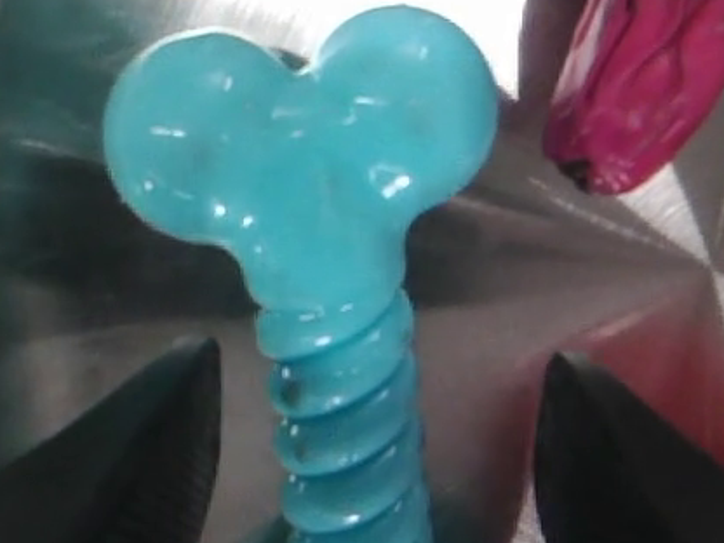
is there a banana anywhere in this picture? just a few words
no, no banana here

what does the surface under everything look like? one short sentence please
it's a shiny, silvery surface that looks like metal.

Which one's nearer, pixel (x=453, y=383) or pixel (x=13, y=526)?
Pixel (x=13, y=526).

Of the two, pixel (x=695, y=261) and the spot located at (x=35, y=209), which one is farther back?
Pixel (x=695, y=261).

Which is nearer in depth, pixel (x=472, y=317) or pixel (x=422, y=157)?
Pixel (x=422, y=157).

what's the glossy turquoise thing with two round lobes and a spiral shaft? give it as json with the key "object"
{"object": "bone-shaped toy"}

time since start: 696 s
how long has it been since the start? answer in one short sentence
it's been 696 seconds since the start.

What is the distance between pixel (x=67, y=228) and the turquoise bone located at (x=315, y=242), measured point to point? Report lengths in centimeters. No need to be exact. Don't use digits.
Four centimetres.

